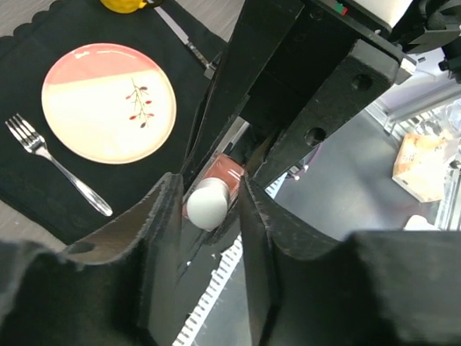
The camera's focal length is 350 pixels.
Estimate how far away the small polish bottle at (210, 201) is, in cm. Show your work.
True size ≈ 3.4 cm
Endpoints: (195, 225), (236, 163)
Apparent size = √((236 − 195)² + (225 − 163)²) = 74 px
Depth = focal length × true size ÷ apparent size = 350 × 3.4 ÷ 74 = 16.1 cm
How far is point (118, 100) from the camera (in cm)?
56.5
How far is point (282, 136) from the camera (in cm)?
16.0
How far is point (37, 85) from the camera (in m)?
0.524
